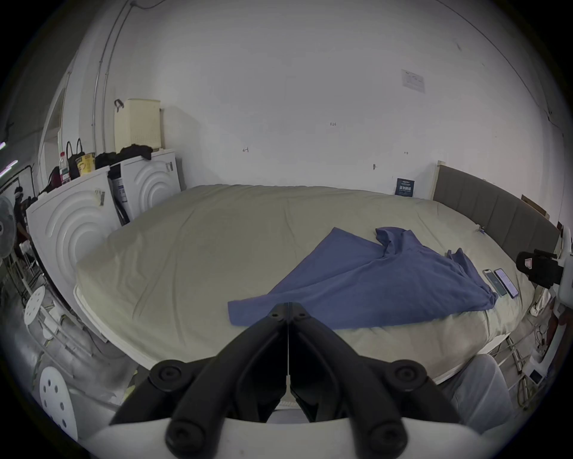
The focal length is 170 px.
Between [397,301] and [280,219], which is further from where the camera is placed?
[280,219]

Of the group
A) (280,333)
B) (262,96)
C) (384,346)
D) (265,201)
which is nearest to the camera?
(280,333)

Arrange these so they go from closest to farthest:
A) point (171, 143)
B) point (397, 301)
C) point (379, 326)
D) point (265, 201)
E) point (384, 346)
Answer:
point (384, 346), point (379, 326), point (397, 301), point (265, 201), point (171, 143)

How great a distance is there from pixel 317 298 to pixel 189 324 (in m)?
0.266

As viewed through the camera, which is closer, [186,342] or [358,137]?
[186,342]

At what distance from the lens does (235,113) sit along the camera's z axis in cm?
103.9

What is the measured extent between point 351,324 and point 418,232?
0.559 metres

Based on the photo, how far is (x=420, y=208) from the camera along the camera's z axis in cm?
83.4

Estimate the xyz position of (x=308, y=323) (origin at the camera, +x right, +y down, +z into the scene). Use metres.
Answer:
(0.012, 0.050, 0.081)

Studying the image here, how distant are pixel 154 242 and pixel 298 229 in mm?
539

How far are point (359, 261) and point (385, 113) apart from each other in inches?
46.41

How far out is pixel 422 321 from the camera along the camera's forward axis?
0.824ft

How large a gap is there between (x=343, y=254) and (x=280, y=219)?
29.2 cm

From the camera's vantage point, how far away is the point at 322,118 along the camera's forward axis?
101.2cm

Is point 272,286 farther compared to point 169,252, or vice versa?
point 169,252

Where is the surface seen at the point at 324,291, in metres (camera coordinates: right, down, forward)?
(0.081, 0.132, 0.346)

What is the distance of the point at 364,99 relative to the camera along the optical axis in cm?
89.4

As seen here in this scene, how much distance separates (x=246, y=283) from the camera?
1.230 ft

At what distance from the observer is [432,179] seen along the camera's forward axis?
3.488 ft

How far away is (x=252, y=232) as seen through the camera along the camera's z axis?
1.890 ft

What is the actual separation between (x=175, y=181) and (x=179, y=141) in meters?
0.381

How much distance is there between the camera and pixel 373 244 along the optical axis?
1.659 feet

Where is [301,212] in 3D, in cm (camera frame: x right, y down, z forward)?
(6.5, -7.6, 72.7)
